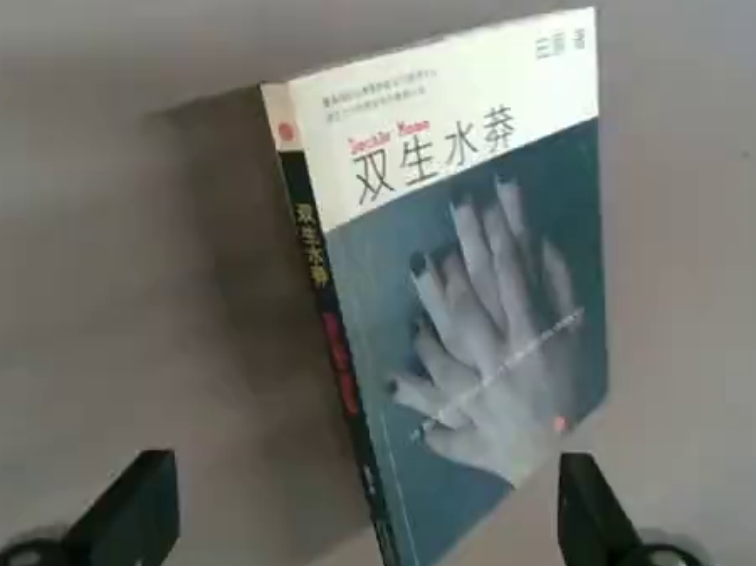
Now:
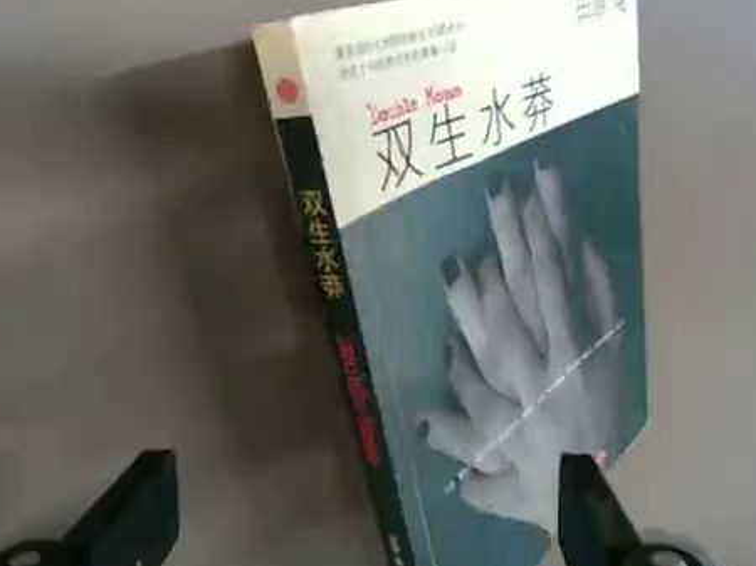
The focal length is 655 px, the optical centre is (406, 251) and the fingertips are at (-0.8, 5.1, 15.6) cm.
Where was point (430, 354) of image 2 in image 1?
[399, 329]
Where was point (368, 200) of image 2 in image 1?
[348, 211]
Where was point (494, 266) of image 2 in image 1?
[457, 262]
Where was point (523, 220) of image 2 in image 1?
[484, 225]
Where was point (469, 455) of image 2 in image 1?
[433, 411]
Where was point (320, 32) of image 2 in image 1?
[310, 88]
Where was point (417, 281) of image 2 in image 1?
[389, 273]
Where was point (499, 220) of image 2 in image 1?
[462, 225]
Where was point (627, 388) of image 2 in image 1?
[586, 365]
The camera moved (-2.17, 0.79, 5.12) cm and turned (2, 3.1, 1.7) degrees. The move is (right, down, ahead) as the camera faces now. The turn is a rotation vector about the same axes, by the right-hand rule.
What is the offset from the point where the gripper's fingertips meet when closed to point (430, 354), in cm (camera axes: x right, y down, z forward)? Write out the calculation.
Match in image 1: (399, 329)
Lens distortion: small
Without the rotation = (399, 329) rotated by (-2, -3.1, -1.7) degrees = (366, 353)
Disparity in x = 366 - 430 = -64 px
Pixels from centre = 366 - 406 = -40 px
Depth = (focal length * move right - pixels from centre * move ahead) / disparity = (655 * (-2.17) - (-40) * 5.12) / (-64) = (-1421.35 - (-204.8)) / (-64) = -1216.55 / (-64) = 19.0 cm
Right of the camera = (x - centre x) * depth / focal length = (430 - 406) * 19.0 / 655 = 0.7 cm
Down from the camera = (y - centre y) * depth / focal length = (354 - 251) * 19.0 / 655 = 3.0 cm
From the fingertips = (right, down, depth) - fingertips = (0.7, 3.0, 19.0) - (-0.8, 5.1, 15.6) = (1.5, -2.1, 3.4) cm
Would closing now pinch that exact spot? no
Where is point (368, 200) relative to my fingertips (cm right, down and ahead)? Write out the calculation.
Match in image 1: (348, 211)
Lens distortion: small
Without the rotation = (348, 211) rotated by (-2, -3.1, -1.7) degrees = (311, 236)
Disparity in x = 311 - 368 = -57 px
Pixels from centre = 311 - 406 = -95 px
Depth = (focal length * move right - pixels from centre * move ahead) / disparity = (655 * (-2.17) - (-95) * 5.12) / (-57) = (-1421.35 - (-486.4)) / (-57) = -934.95 / (-57) = 16.4 cm
Right of the camera = (x - centre x) * depth / focal length = (368 - 406) * 16.4 / 655 = -1.0 cm
Down from the camera = (y - centre y) * depth / focal length = (200 - 251) * 16.4 / 655 = -1.3 cm
From the fingertips = (right, down, depth) - fingertips = (-1.0, -1.3, 16.4) - (-0.8, 5.1, 15.6) = (-0.2, -6.4, 0.8) cm
Would closing now pinch that exact spot? no
